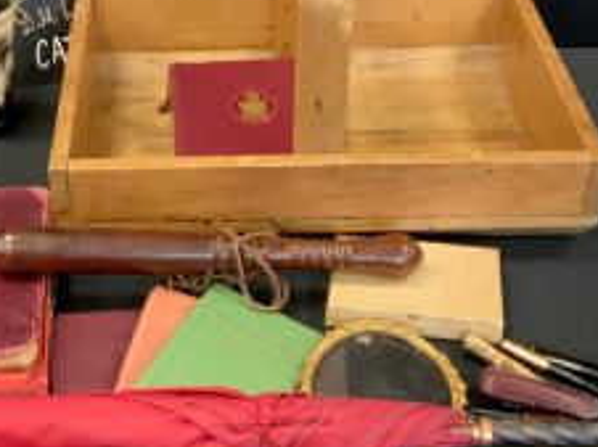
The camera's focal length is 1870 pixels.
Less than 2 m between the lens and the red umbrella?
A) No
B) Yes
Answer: B
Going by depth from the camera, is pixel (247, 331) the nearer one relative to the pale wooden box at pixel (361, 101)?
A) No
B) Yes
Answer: B
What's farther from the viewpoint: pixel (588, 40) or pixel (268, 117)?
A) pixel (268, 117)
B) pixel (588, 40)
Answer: B
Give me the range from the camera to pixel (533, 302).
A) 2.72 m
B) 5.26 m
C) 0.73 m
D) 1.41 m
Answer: D
